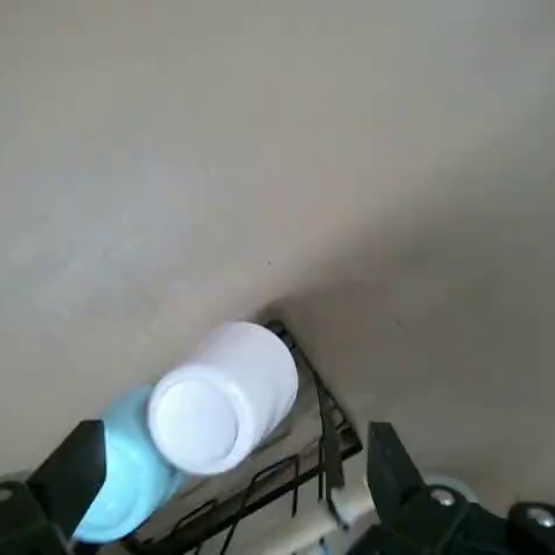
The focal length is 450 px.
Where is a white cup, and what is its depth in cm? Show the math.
Pixel: (216, 405)
Opposite edges: (186, 362), (262, 438)
Size in the image = √((262 − 186)² + (438 − 362)²) = 107 px
Actual size ≈ 5.6 cm
Depth = focal length × actual size ÷ size in the image = 450 × 5.6 ÷ 107 = 23.6 cm
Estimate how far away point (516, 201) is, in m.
0.364
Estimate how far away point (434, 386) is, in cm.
38.6
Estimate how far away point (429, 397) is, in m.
0.387
